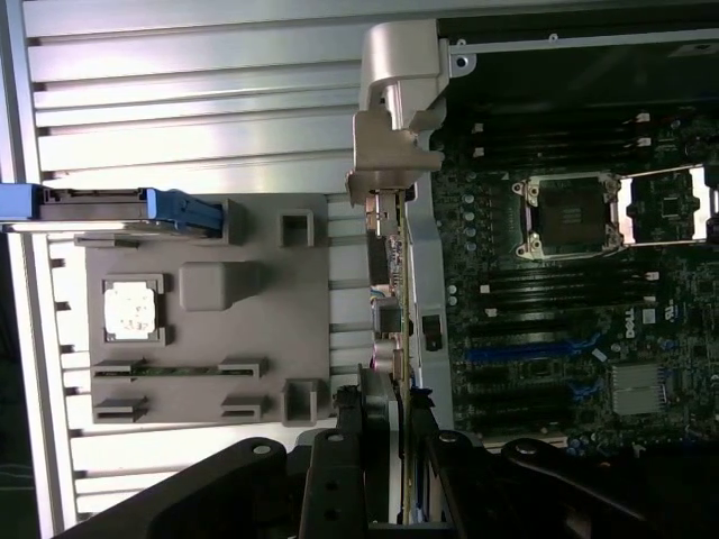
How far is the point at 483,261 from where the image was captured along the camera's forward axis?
0.388 m

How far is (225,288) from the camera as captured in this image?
0.262 meters

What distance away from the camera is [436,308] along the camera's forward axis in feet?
0.786

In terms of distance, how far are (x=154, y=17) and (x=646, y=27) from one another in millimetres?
387

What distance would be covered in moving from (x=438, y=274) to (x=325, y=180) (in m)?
0.199

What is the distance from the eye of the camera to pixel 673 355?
396 mm

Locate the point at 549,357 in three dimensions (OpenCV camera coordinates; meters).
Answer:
(0.171, 0.074, 0.393)

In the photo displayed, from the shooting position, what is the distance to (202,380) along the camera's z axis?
0.402 meters

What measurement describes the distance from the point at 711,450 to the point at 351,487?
0.465m

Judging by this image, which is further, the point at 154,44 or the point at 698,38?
the point at 154,44

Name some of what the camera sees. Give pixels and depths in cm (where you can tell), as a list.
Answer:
- motherboard [562,314]: 39.0 cm
- gpu [396,337]

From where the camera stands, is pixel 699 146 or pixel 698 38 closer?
pixel 698 38

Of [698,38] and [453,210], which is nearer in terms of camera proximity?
[698,38]

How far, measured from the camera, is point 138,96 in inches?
15.69

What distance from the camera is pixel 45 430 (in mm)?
410

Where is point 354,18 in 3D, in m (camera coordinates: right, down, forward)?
(-0.003, -0.231, 0.395)

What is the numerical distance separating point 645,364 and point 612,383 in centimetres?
3.4

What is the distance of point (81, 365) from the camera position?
40.8 centimetres
